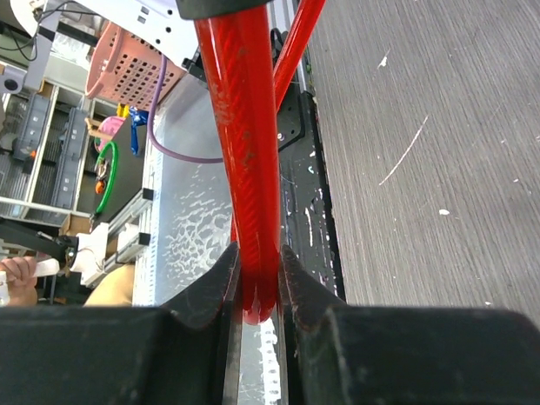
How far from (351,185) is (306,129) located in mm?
118

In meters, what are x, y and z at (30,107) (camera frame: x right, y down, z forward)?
(-2.564, -1.021, 3.612)

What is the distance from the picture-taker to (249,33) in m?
0.07

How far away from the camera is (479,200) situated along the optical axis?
27.5 cm

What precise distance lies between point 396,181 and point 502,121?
0.323ft

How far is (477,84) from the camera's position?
0.977ft

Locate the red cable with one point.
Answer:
[249, 127]

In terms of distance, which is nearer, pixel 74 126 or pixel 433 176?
pixel 433 176

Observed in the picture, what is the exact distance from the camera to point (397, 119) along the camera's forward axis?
1.155 ft

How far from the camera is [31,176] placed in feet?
11.13

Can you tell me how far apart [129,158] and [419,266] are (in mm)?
1045

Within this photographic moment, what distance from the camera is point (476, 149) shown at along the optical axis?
0.29 metres

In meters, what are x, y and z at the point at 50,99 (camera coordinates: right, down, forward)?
(-2.436, -1.145, 3.752)

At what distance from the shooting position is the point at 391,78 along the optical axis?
1.214 ft

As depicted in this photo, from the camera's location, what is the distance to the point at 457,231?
0.28 metres

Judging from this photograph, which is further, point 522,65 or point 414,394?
point 522,65

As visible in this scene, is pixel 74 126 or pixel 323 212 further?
pixel 74 126

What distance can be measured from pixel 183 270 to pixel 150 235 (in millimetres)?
202
